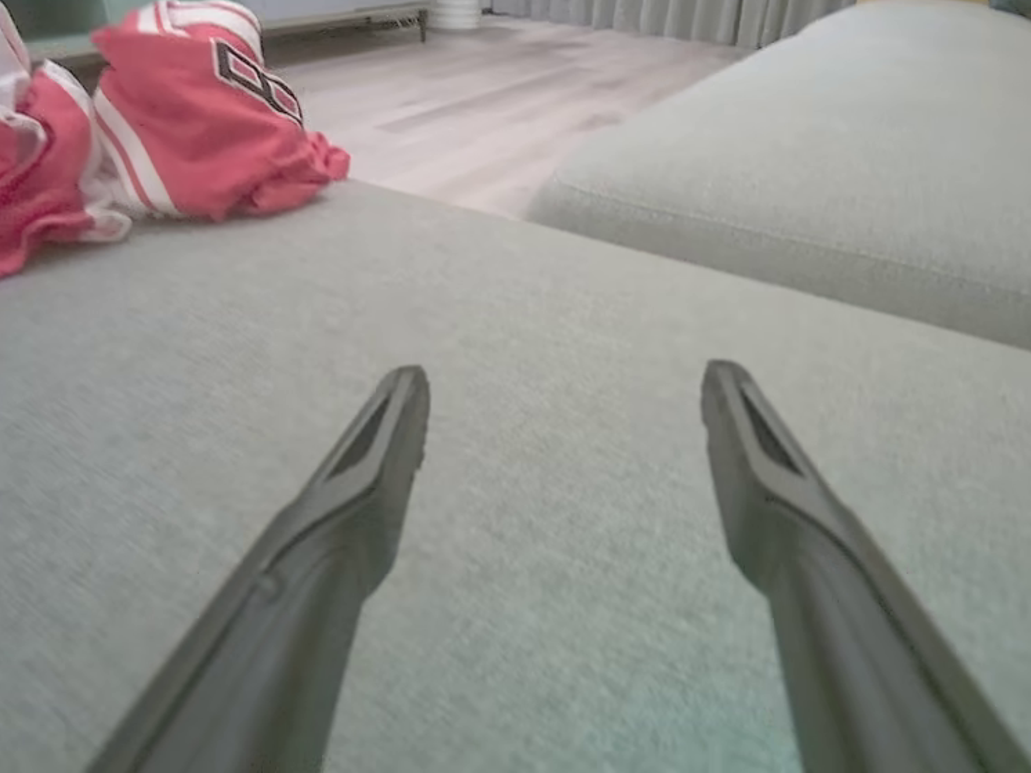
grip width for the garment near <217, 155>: 9.6 cm
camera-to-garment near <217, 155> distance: 34.8 cm
